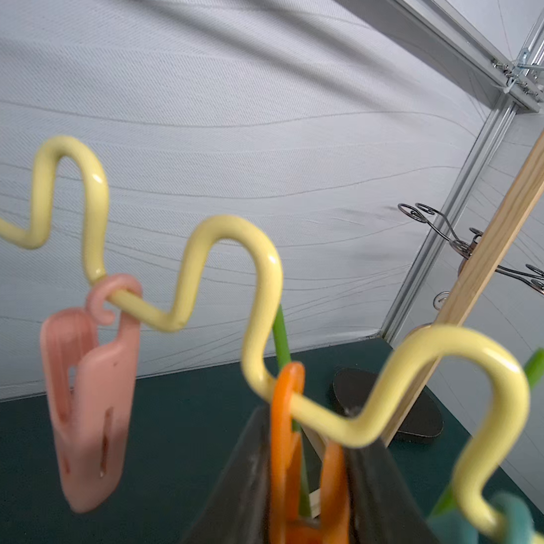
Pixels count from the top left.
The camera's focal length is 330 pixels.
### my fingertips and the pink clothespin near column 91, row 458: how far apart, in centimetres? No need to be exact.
8

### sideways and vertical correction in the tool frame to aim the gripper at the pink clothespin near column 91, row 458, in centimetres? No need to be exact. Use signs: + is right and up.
(-7, -2)

